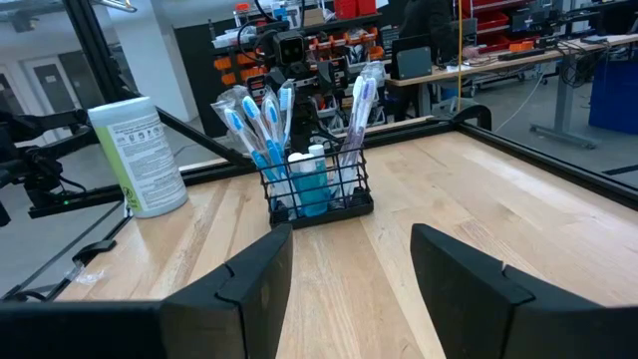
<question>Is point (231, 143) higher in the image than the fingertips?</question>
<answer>yes</answer>
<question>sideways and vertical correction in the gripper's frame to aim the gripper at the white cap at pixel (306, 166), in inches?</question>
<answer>left 1.2 / down 3.2</answer>
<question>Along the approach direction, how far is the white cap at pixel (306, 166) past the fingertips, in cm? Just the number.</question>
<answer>33.1</answer>
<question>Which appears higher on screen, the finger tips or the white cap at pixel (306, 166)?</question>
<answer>the white cap at pixel (306, 166)</answer>
